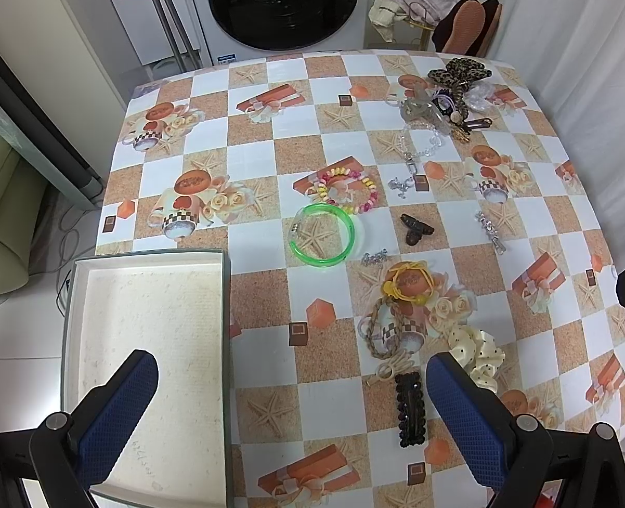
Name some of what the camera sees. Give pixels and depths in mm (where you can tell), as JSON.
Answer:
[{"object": "yellow hair tie", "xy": [409, 281]}, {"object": "beaded bracelet", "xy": [345, 190]}, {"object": "cream dotted scrunchie", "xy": [477, 350], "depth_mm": 286}, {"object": "empty pale tray", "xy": [152, 322], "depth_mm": 332}, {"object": "green bangle", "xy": [326, 234]}, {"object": "black beaded clip", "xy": [412, 408], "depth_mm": 294}]

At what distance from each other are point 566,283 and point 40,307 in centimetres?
151.0

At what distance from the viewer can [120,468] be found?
0.264 m

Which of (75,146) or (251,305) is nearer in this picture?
(251,305)

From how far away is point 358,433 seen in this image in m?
0.293

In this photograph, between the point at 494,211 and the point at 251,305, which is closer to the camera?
the point at 251,305

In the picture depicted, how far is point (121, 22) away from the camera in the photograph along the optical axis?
73.1 centimetres

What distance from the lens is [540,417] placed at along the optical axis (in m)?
0.285

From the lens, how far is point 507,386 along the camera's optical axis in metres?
0.304

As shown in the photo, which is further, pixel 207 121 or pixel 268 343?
pixel 207 121

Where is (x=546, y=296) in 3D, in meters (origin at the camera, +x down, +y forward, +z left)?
(0.053, 0.343, -0.314)

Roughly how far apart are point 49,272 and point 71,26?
35.88 inches

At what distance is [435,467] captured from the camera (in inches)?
10.77

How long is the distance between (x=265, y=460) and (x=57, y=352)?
1.024 m

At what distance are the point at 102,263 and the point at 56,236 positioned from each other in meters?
1.009

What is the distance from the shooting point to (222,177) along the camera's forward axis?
40.8cm

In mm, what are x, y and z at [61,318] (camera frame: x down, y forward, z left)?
(232, 880, 899)

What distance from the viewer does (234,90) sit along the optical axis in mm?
467
